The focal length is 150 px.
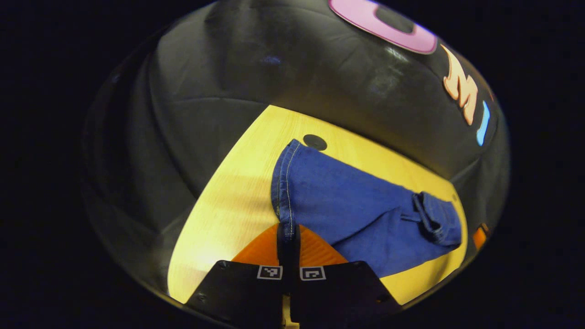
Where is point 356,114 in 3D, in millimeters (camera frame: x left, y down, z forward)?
(-176, -165, 347)

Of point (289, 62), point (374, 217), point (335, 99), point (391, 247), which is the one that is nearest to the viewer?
point (391, 247)

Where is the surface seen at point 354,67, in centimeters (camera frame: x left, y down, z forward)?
(-14.1, -25.8, 23.4)

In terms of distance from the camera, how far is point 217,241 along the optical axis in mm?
115

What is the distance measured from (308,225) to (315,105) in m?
0.329

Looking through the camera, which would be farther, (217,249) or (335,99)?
(335,99)

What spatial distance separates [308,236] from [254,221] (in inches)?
2.55

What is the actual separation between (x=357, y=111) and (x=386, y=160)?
0.178 m

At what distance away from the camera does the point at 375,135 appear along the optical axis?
390mm

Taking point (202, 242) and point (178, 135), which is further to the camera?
point (178, 135)

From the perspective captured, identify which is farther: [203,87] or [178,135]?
[178,135]

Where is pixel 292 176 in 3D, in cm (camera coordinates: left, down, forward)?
(-0.1, 1.4, 20.5)

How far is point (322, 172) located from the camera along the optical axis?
0.750 feet

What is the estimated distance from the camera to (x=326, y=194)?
7.81 inches

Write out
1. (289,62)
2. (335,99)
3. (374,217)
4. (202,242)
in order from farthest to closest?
1. (335,99)
2. (289,62)
3. (374,217)
4. (202,242)

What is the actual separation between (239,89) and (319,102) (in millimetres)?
215

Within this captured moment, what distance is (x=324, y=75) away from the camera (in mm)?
270

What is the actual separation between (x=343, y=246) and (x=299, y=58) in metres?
0.398

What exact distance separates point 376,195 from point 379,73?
311mm

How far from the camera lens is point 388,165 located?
0.341 meters

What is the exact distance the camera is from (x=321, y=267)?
0.063 m

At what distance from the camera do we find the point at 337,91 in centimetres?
30.1

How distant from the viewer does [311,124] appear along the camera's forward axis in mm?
368
